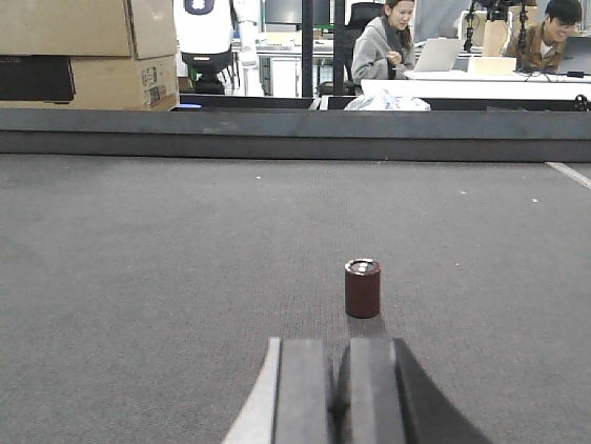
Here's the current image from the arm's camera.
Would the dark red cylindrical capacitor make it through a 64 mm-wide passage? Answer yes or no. Yes
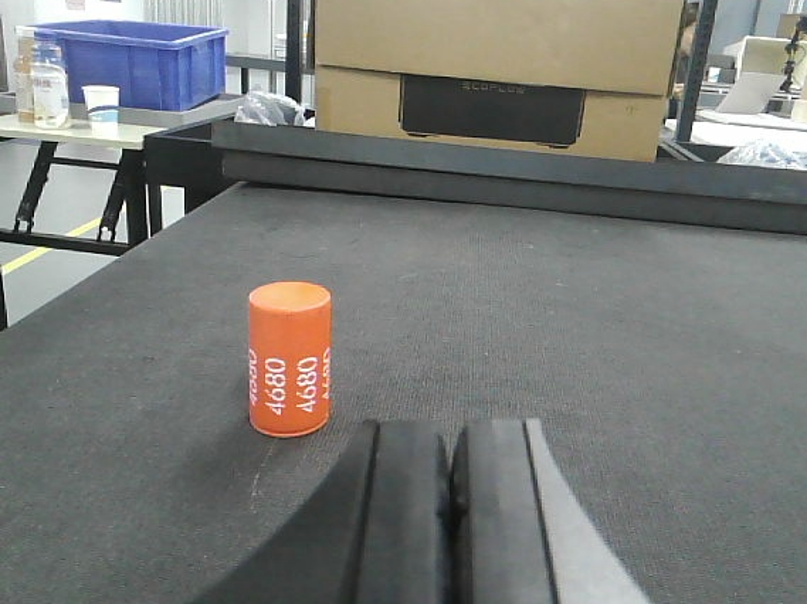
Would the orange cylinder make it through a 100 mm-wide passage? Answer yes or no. Yes
